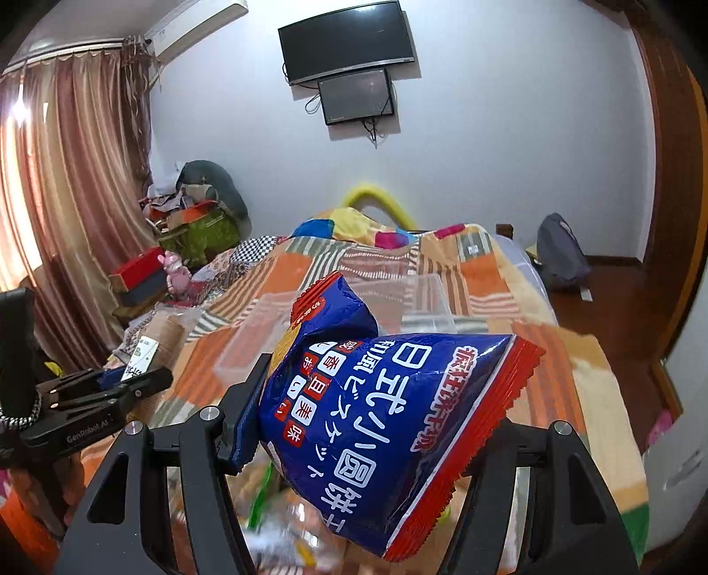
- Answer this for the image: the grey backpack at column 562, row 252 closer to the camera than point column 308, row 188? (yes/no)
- yes
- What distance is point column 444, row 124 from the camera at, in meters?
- around 1.206 m
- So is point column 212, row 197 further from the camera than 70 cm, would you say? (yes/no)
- yes
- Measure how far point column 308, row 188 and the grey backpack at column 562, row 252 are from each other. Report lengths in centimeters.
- around 155.8 cm
